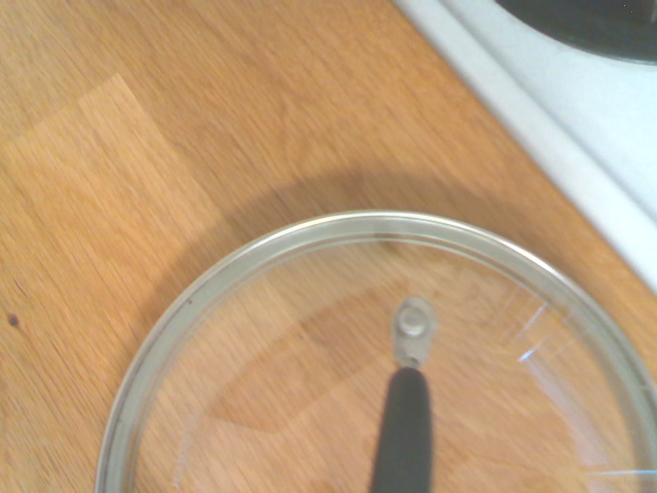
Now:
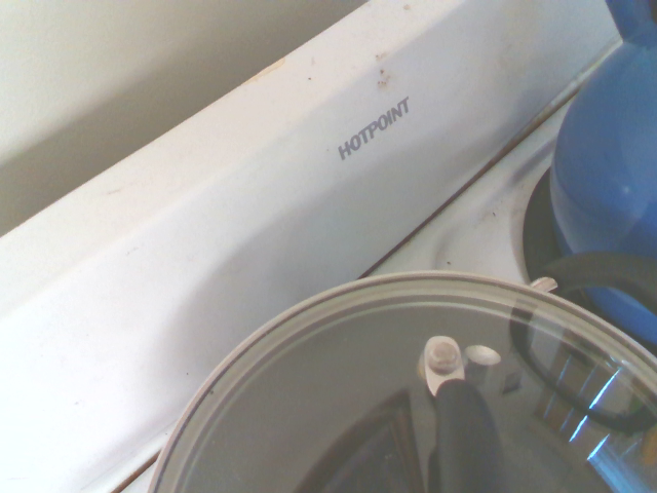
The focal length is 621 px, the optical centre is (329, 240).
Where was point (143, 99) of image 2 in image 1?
out of view
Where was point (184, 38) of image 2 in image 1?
out of view
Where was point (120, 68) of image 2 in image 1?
out of view
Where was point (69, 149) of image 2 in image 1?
out of view
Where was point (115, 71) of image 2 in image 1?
out of view
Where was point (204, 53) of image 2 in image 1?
out of view
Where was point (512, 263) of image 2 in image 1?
out of view
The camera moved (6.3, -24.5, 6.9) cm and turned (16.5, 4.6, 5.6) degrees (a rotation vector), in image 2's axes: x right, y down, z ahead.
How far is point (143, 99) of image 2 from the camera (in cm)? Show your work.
Match in image 1: out of view, so can't triangulate
Depth by eye ≈ 39.2 cm
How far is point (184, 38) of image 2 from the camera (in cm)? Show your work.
Match in image 1: out of view, so can't triangulate
Depth by eye ≈ 39.4 cm
